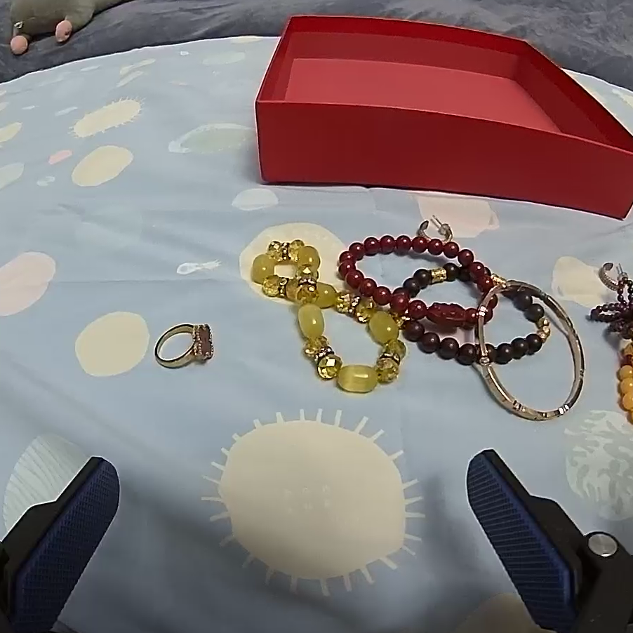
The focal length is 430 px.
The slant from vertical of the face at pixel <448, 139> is 0°.
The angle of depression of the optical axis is 52°.
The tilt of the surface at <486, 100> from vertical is 89°.
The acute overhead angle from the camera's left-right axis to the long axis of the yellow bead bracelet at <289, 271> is 50°.
